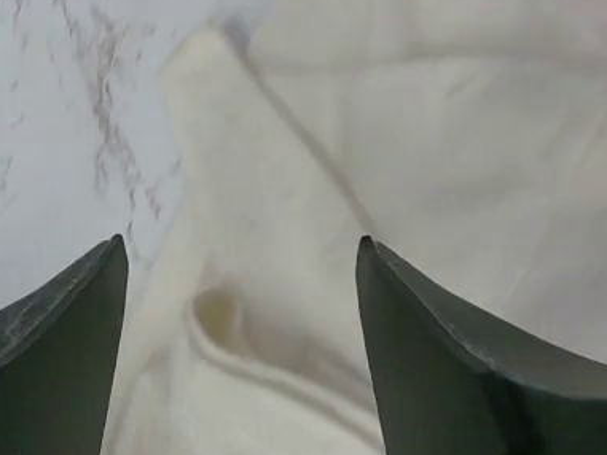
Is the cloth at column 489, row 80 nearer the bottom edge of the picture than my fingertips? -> no
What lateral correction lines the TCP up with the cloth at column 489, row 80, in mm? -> right: 84
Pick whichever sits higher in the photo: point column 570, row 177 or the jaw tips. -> point column 570, row 177
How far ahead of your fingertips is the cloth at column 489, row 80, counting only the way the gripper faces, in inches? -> 3.0
